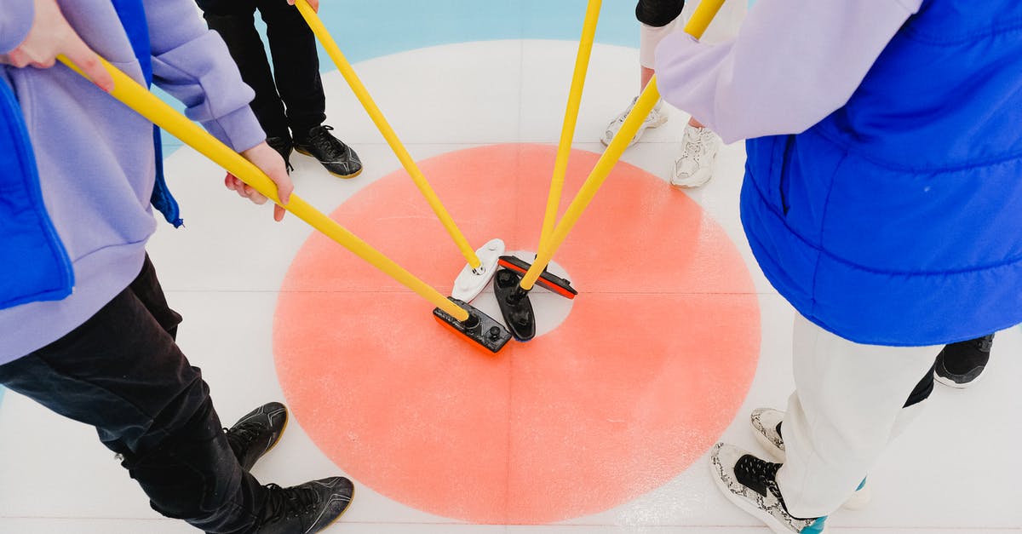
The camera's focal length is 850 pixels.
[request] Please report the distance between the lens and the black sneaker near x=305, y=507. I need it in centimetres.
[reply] Approximately 188.9 cm.
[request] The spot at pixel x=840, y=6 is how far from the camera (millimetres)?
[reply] Roughly 1046 mm.
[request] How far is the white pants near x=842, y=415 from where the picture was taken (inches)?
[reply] I'd say 58.0 in.
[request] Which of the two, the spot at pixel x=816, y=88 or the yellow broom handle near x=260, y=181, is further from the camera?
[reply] The yellow broom handle near x=260, y=181 is the more distant one.
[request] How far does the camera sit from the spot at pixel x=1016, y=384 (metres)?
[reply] Roughly 2.108 m.
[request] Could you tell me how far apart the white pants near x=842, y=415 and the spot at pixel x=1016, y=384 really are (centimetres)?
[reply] About 92.9 cm.
